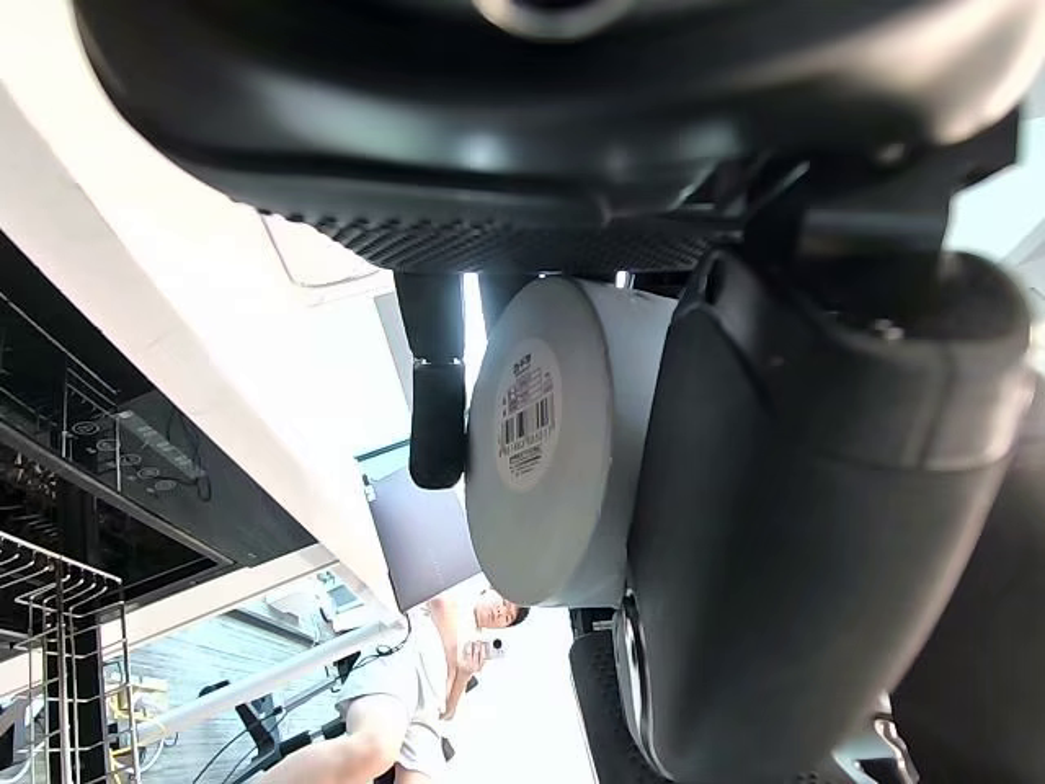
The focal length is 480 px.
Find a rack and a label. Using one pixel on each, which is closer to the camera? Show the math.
Rack: pixel (62, 596), depth ~ 50.4 cm
Label: pixel (528, 417), depth ~ 9.2 cm
Comparison: 9.2 < 50.4
Closer: label
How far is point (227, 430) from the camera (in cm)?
37.4
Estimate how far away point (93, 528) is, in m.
0.464
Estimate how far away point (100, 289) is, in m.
0.254
